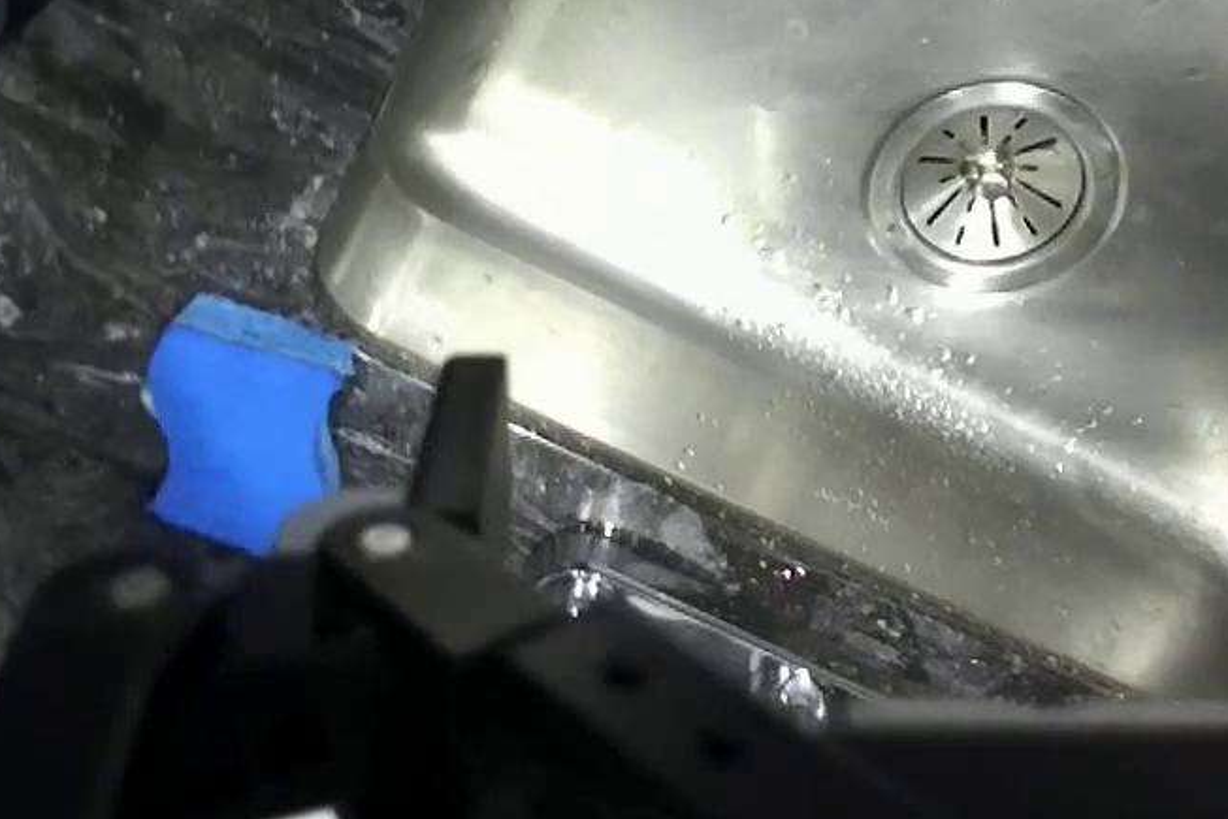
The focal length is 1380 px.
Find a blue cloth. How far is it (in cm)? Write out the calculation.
Pixel: (251, 371)
Edge pixels: (146, 394), (335, 459)
Span in pixels = √((335 − 146)² + (459 − 394)²) = 200 px
Real span ≈ 8.0 cm
Depth = focal length × real span ÷ span in pixels = 1380 × 8.0 ÷ 200 = 55.2 cm
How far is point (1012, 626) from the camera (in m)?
0.613
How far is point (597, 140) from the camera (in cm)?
64.4
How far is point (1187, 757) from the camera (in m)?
0.093
